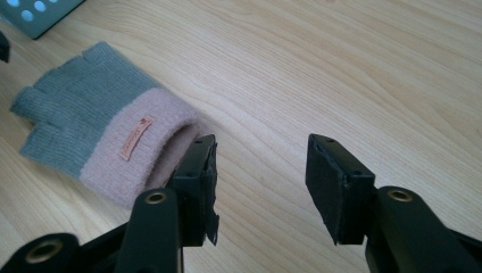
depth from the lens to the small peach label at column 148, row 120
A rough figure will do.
16 centimeters
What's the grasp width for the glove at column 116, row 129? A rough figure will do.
10 centimeters
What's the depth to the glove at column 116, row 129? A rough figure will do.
17 centimeters
